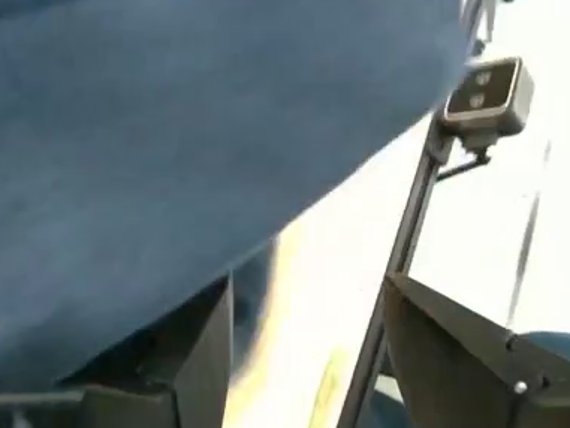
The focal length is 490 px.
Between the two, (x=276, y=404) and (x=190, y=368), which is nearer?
(x=190, y=368)

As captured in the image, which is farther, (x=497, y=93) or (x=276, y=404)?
(x=497, y=93)

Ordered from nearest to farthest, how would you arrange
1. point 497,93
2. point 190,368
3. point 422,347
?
point 190,368 < point 422,347 < point 497,93

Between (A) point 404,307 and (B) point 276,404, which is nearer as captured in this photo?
(A) point 404,307

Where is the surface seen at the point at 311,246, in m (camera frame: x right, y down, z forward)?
(0.014, 0.017, 0.261)

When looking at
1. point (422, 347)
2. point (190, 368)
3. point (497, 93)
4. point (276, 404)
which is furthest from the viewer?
point (497, 93)

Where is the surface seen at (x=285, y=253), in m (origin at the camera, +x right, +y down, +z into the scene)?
(0.000, 0.020, 0.249)

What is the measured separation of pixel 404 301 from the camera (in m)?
0.092

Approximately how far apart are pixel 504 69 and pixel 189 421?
0.314 m

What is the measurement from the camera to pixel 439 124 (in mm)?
332

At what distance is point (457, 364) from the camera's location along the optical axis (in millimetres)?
75

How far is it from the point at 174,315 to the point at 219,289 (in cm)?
1.4

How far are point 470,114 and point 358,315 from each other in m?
0.147

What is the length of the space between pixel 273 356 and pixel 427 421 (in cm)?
16.5

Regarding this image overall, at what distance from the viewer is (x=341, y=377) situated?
0.274m

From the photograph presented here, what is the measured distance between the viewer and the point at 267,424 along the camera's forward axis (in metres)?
0.241

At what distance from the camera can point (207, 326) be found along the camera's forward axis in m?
0.076

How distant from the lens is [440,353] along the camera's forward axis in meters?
0.079

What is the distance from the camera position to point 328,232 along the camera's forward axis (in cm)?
27.0

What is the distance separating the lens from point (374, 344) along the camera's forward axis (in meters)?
0.291

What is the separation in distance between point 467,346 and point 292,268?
18.2 cm

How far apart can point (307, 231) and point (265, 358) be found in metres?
0.069

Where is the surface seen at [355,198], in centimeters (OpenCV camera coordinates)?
(4.1, -0.9, 28.4)
